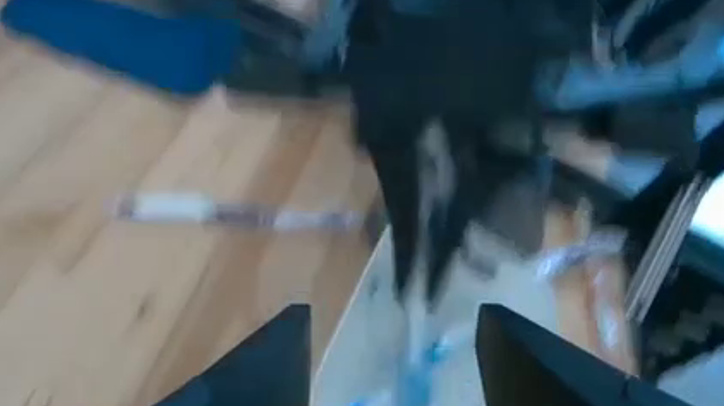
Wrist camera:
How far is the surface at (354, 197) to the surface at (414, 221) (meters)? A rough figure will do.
About 0.29 meters.
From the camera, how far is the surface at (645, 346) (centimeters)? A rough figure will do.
About 56 centimeters.
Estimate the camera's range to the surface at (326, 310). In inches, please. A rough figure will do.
About 17 inches.
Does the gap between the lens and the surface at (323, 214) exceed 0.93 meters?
No.
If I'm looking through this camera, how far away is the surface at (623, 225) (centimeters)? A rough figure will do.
About 64 centimeters.
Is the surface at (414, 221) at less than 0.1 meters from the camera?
No.
